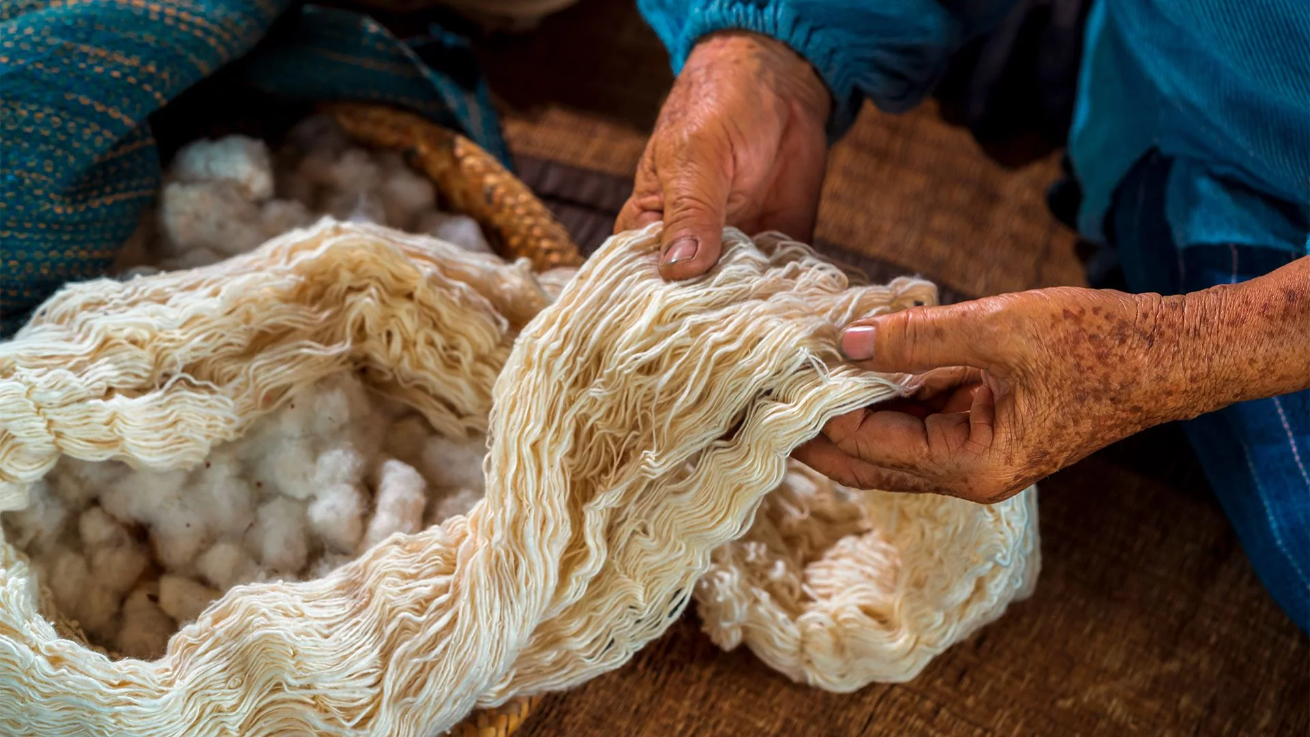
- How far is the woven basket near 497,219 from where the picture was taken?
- 626 mm
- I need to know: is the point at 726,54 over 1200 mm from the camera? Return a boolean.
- False
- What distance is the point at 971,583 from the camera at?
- 542 mm
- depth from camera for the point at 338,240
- 542 mm
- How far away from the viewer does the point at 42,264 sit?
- 555 mm
